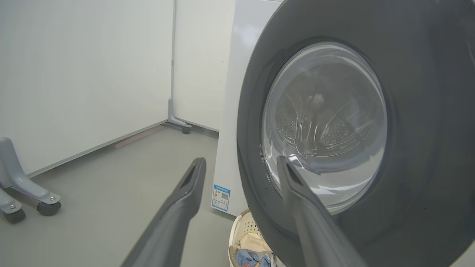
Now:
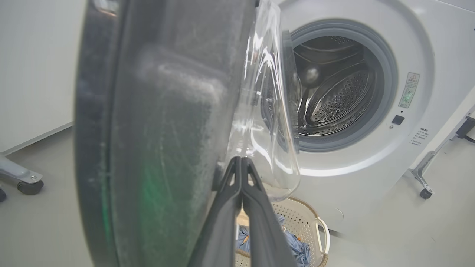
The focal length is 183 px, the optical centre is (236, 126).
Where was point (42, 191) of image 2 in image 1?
[58, 213]
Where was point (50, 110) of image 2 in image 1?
[75, 137]
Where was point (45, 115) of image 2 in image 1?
[70, 141]
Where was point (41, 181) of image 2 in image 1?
[58, 203]
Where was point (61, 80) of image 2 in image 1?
[88, 110]
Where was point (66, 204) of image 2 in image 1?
[80, 226]
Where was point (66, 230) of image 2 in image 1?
[78, 251]
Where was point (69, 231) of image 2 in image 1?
[80, 253]
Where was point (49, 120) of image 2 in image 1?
[72, 146]
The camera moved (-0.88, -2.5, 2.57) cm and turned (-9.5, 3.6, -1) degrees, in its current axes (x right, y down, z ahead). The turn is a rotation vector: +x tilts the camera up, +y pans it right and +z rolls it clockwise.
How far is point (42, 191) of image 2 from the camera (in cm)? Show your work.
Match in image 1: (58, 213)
Lens distortion: too large to triangulate
Depth ~ 52.1 cm
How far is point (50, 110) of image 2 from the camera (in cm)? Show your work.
Match in image 1: (75, 137)
Lens distortion: too large to triangulate
Depth ~ 64.4 cm
